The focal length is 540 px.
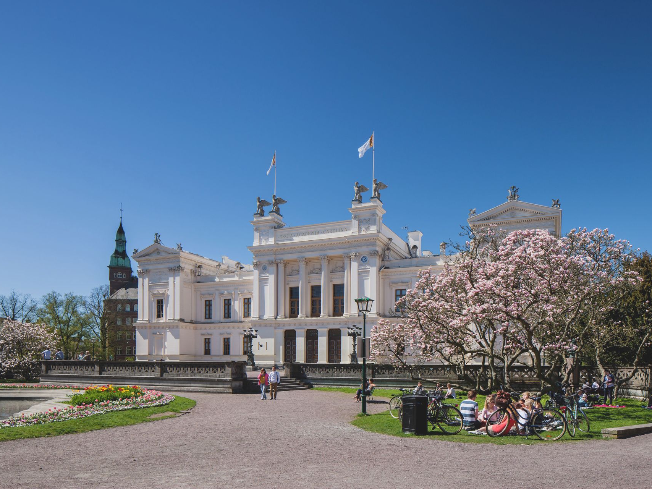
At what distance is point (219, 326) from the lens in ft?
184

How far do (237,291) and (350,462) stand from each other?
45.3 metres

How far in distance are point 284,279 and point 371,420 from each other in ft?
111

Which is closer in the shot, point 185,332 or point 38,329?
point 38,329

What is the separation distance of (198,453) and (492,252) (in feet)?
58.0

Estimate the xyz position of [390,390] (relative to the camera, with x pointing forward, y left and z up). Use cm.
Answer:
(3125, -373, -845)

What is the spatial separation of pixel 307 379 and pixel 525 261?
62.4 ft

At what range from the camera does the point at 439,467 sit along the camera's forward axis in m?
10.8

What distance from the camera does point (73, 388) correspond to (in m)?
30.6

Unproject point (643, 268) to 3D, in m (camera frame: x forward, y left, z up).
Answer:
(31.89, -18.92, -1.45)

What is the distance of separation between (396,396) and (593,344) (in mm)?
12741

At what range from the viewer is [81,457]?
12.2m

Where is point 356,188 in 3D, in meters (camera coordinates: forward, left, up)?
(49.33, -2.75, 5.08)

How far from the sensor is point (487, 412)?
14947mm

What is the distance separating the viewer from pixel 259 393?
30905 mm

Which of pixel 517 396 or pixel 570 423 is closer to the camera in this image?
pixel 570 423

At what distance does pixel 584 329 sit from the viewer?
71.7 ft

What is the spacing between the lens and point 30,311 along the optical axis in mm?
75832

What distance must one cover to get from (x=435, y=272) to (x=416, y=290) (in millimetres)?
18516

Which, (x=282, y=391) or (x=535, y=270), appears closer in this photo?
(x=535, y=270)

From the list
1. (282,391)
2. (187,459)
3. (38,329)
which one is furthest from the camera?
(38,329)

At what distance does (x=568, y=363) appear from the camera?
25150mm

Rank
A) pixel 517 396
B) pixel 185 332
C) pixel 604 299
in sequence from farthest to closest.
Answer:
pixel 185 332 > pixel 604 299 > pixel 517 396
